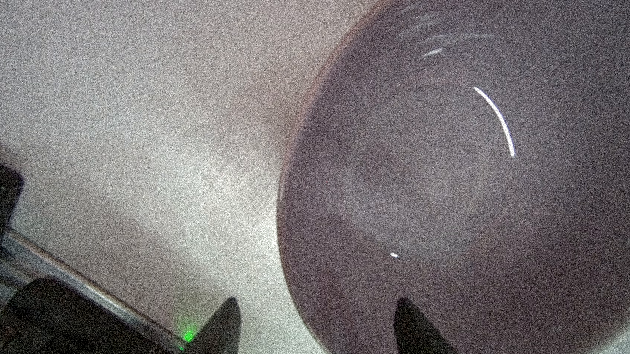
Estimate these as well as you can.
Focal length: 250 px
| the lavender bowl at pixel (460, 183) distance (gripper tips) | 11.7 centimeters |
